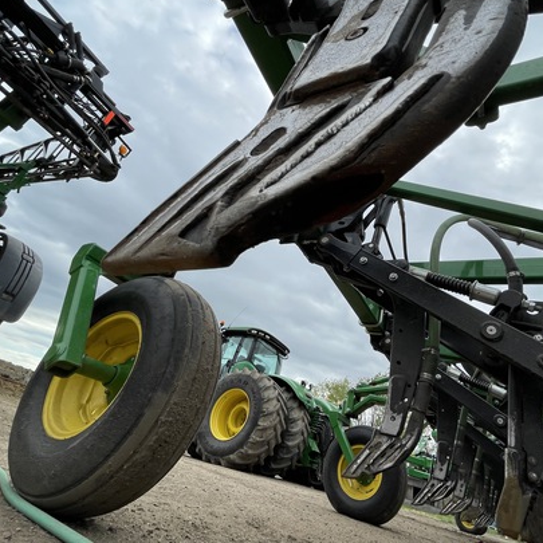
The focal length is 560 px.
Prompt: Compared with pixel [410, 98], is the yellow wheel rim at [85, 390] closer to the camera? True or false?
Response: false

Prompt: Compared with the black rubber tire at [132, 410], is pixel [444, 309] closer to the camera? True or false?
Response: false

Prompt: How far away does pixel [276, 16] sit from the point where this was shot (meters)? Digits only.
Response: 1.217

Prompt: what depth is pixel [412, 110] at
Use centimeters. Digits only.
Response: 77.2

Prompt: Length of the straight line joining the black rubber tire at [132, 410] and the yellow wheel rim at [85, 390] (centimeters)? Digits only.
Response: 38.5

